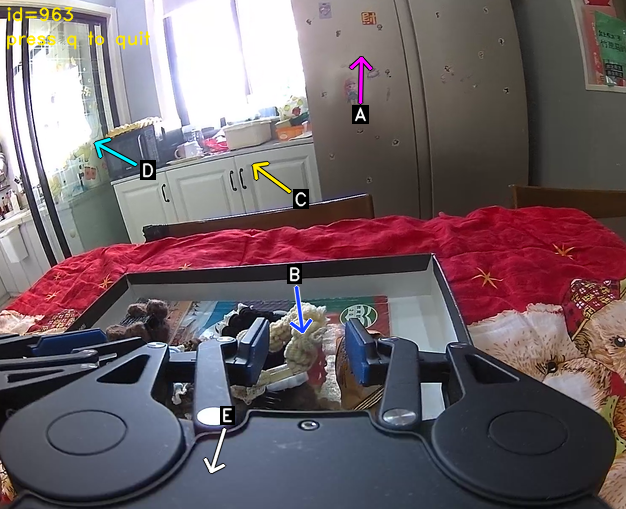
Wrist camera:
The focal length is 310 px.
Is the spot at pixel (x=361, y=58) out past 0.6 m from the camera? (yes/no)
Yes.
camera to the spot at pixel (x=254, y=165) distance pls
Approximately 1.579 m.
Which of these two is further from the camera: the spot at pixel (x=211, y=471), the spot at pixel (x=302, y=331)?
The spot at pixel (x=302, y=331).
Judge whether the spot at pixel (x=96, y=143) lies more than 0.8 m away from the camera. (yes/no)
Yes.
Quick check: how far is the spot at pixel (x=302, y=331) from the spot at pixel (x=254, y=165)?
Approximately 1.546 m.
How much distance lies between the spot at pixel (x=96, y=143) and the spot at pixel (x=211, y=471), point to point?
Approximately 2.338 m.
